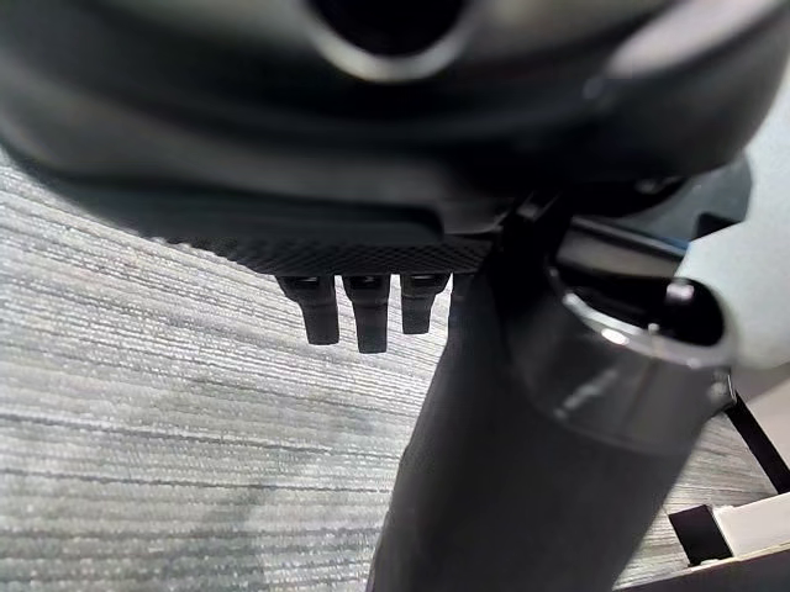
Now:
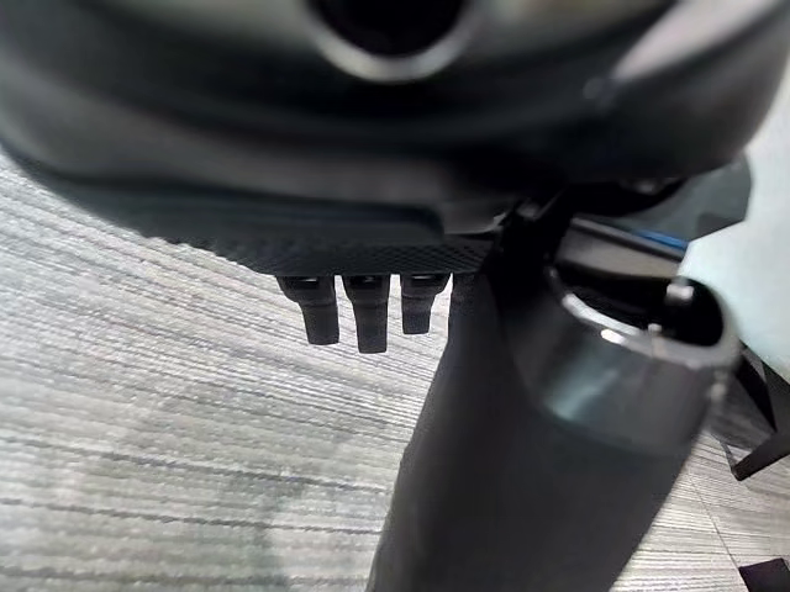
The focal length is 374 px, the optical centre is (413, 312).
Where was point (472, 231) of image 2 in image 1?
on the gripper
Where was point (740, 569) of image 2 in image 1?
[669, 516]
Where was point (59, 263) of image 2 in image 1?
out of view
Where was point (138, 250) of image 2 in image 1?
[65, 219]
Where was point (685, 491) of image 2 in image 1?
hidden
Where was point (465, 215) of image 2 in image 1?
on the gripper
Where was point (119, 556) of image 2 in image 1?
[52, 514]
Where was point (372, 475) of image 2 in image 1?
[315, 436]
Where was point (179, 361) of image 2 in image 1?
[111, 330]
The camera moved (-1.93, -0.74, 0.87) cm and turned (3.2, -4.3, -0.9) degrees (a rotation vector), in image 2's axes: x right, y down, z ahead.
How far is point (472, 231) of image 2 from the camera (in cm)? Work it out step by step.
Same point in image 1: it moves with the camera, so can't triangulate
Depth ≈ 6.5 cm
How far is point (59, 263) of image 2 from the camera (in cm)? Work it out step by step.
Same point in image 1: out of view, so can't triangulate
Depth ≈ 18.4 cm
